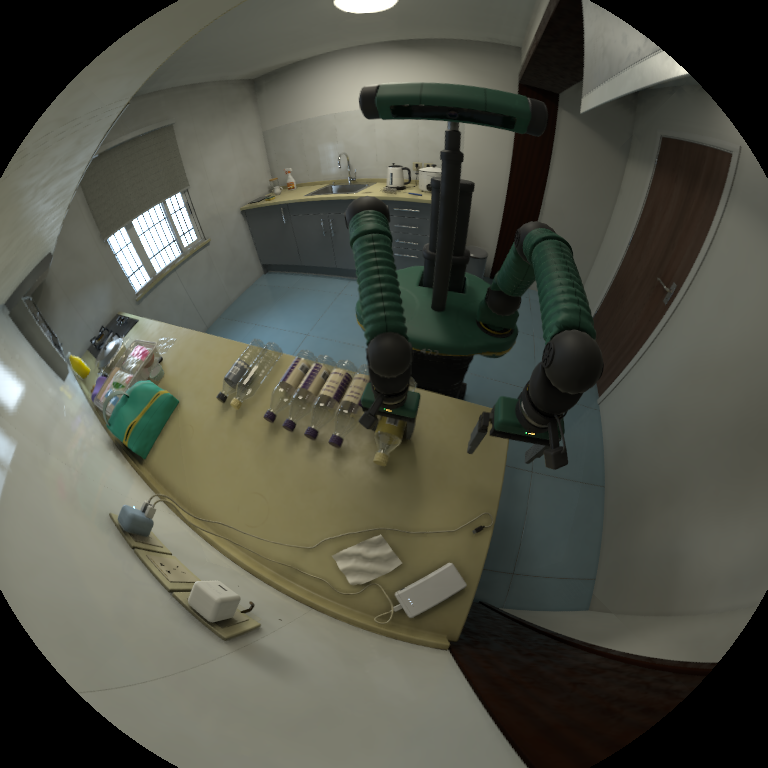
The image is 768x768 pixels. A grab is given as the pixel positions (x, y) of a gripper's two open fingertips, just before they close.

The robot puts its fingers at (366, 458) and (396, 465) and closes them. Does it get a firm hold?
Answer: Yes

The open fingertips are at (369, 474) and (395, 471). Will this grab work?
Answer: No

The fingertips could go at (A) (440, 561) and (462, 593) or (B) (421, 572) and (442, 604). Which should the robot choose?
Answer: B

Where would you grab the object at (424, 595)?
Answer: [[416, 575], [436, 607]]

